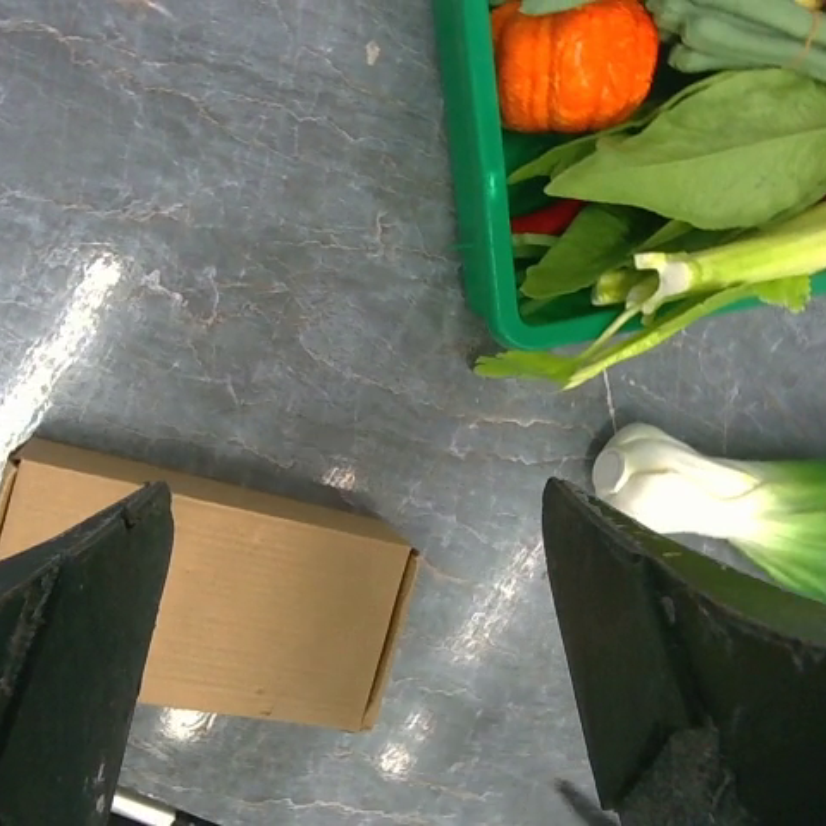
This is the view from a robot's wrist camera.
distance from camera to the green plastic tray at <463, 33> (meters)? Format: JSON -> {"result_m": 0.271}
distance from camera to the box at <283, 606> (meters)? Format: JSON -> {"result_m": 0.296}
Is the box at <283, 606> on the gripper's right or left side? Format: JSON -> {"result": "left"}
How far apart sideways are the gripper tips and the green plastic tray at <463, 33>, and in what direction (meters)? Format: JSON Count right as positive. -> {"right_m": 0.043}
